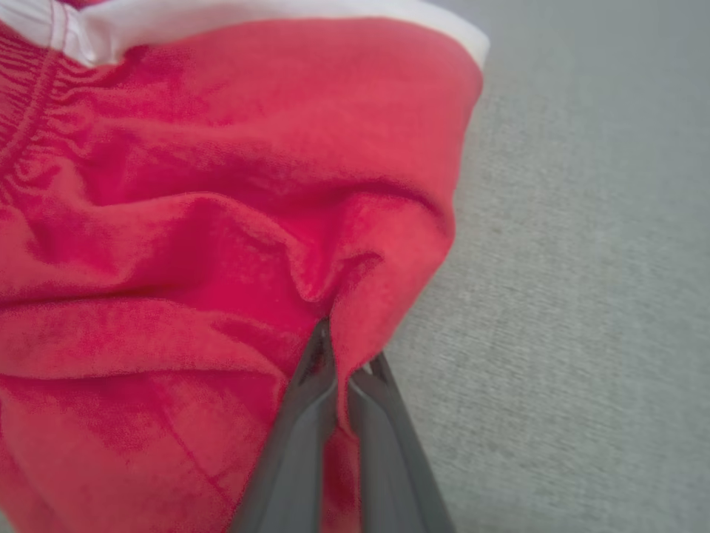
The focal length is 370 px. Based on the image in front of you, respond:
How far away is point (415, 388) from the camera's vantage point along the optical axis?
0.111m

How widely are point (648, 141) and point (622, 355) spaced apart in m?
0.118

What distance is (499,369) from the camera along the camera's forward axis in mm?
117

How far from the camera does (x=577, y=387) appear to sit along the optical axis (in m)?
0.117

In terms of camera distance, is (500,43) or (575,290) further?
(500,43)

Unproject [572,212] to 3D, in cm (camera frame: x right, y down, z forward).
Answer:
(8.7, -2.1, 15.2)

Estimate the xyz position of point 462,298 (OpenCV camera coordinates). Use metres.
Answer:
(0.037, 0.011, 0.127)

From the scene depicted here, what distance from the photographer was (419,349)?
0.384 feet

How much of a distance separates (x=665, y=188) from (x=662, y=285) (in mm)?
54

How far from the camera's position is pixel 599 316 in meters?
0.130

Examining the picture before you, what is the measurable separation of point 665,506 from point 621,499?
1.4 cm

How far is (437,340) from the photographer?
4.68 inches

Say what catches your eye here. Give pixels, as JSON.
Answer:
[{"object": "garment", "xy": [160, 221]}]

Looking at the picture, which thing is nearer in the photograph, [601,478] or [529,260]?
[601,478]

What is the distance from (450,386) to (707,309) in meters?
0.108

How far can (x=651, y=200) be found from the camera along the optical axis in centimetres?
16.1

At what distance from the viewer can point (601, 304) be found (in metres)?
0.132

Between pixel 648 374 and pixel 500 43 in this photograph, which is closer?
pixel 648 374
